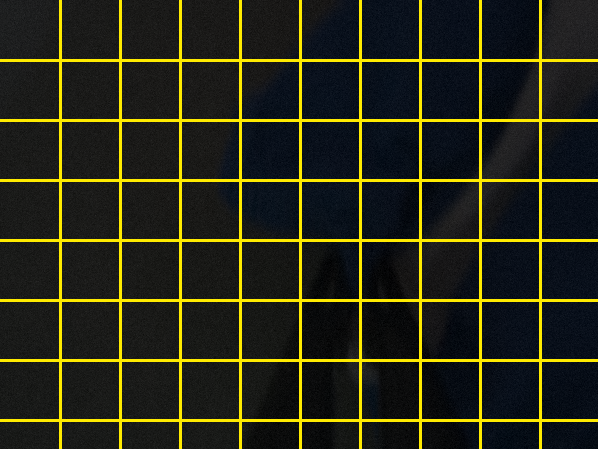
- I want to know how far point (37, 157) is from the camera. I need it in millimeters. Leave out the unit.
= 197
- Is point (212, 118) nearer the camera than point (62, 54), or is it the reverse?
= point (212, 118)
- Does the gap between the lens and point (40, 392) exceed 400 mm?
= no
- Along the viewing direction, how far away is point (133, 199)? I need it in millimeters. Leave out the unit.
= 170
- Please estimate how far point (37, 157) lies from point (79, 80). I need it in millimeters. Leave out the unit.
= 42
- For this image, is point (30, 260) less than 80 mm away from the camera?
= no
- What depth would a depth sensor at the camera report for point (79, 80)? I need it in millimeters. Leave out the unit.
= 190
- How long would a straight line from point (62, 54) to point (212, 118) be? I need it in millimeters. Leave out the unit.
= 98
